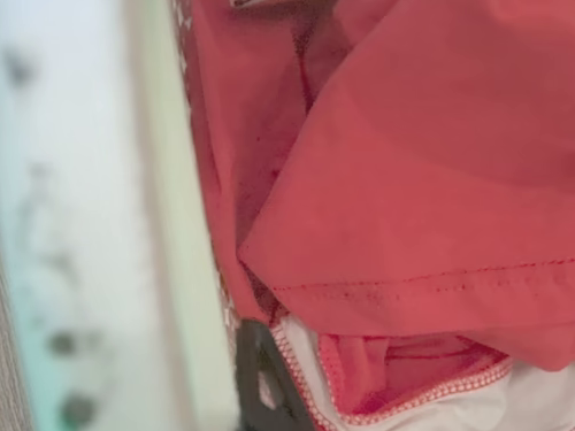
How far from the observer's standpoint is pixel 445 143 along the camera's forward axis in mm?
126

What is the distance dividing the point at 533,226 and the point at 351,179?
0.04 meters

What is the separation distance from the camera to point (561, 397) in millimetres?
171

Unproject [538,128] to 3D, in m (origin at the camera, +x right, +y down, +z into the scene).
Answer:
(0.051, -0.018, 0.121)

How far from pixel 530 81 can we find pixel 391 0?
0.03m

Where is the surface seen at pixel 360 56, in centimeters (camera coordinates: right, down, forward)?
(1.4, -3.2, 11.7)

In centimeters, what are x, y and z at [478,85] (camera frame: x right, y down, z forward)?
(3.7, -2.5, 11.6)

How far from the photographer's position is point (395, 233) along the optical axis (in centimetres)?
13.7

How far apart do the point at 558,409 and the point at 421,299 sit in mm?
67

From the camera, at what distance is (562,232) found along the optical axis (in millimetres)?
136

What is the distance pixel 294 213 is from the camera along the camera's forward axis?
136mm

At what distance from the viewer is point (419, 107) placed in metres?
0.12

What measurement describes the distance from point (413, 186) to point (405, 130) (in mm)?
14

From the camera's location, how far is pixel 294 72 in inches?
5.92

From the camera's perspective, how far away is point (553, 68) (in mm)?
111

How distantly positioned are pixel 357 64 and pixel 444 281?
0.187 ft

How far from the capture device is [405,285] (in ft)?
0.46
